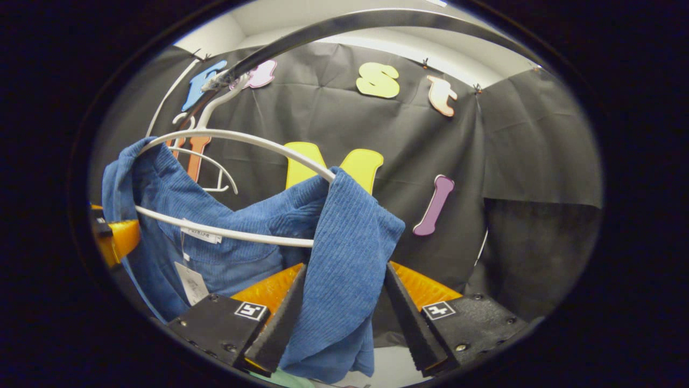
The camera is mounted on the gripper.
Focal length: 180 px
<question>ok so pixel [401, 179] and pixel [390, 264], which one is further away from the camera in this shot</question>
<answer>pixel [401, 179]</answer>
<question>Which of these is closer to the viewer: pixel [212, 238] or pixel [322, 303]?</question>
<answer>pixel [322, 303]</answer>
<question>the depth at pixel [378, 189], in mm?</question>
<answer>612</answer>
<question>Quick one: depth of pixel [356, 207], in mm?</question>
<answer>122</answer>
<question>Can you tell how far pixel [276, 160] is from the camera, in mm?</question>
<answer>525</answer>
